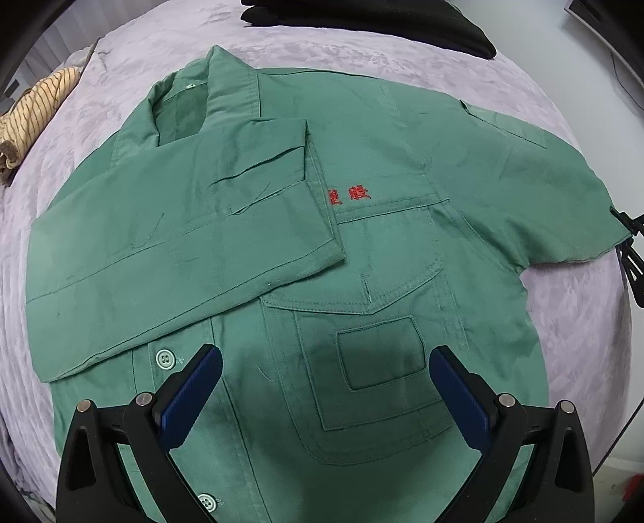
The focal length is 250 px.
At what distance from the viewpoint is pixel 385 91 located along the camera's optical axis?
20.7cm

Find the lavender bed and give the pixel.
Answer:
[161, 52]

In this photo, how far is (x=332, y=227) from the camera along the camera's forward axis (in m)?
0.176

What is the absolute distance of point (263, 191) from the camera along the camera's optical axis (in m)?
0.183

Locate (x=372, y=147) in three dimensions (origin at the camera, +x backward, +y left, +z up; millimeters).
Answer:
(-194, -43, 110)

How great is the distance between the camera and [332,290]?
0.166 metres

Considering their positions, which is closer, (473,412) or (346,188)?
(473,412)

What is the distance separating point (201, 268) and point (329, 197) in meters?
0.109

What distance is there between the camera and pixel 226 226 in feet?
0.578

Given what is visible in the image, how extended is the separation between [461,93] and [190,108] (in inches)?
13.33

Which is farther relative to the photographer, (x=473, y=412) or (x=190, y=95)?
(x=190, y=95)

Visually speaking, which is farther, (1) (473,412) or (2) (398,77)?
(2) (398,77)

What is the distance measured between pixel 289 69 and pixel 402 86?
0.131 metres

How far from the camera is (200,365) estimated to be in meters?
0.089

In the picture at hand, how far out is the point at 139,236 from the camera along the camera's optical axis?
172mm

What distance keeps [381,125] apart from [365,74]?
10.9 centimetres

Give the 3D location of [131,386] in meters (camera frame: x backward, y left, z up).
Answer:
(-0.142, 0.157, -0.093)

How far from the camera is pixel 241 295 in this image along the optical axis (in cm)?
16.0
